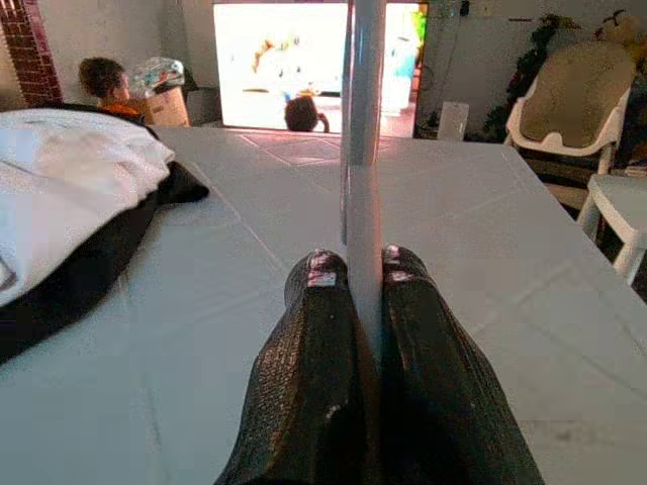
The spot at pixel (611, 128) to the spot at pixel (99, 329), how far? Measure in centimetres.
174.2 cm

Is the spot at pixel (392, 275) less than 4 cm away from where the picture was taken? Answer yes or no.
no

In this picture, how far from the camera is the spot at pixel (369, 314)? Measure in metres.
0.076 m

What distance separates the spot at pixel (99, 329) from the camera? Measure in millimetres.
238 mm

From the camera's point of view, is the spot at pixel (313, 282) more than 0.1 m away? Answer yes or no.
no

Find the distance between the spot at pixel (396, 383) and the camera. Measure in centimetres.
6.4 cm

